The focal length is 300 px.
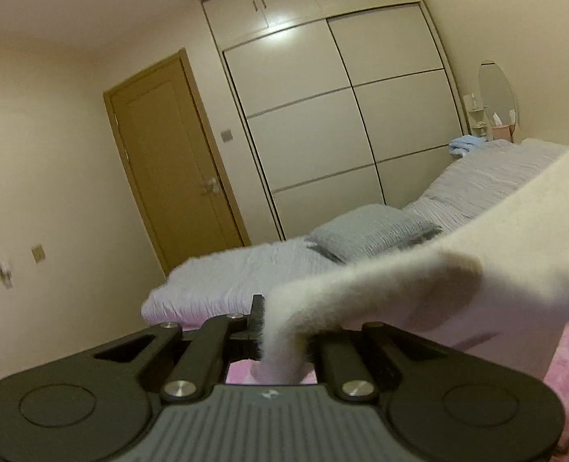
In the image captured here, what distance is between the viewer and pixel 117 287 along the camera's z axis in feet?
6.301

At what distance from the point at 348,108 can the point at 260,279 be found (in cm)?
153.2

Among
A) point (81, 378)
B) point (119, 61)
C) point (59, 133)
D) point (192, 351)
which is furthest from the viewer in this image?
point (119, 61)

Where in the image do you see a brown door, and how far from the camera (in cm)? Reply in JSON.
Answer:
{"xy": [178, 156], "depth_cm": 224.4}

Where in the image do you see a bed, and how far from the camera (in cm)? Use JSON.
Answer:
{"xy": [259, 278], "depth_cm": 119.2}

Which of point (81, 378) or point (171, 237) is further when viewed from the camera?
point (171, 237)

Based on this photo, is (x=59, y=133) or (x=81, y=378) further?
(x=59, y=133)

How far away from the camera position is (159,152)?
7.368ft

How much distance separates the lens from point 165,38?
2.000m

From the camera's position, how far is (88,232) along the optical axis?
1775 millimetres

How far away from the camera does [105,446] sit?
3.8cm

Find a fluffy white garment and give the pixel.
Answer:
(458, 270)

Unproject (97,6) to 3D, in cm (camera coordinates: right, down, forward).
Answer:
(-133.4, -165.4, 143.8)

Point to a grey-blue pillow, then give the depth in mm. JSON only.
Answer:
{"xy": [373, 230], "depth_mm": 1115}

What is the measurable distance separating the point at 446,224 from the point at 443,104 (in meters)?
1.483

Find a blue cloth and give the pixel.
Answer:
(465, 144)

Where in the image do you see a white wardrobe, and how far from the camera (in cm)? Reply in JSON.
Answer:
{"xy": [336, 111], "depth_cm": 210.1}

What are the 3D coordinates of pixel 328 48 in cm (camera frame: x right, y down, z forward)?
(34.4, -136.7, 198.1)

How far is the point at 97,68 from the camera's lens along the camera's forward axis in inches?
82.37

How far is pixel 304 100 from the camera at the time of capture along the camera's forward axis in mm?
2093

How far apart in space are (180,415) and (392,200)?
92.24 inches

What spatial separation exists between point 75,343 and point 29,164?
3.722ft

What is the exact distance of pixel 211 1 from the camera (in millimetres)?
1903
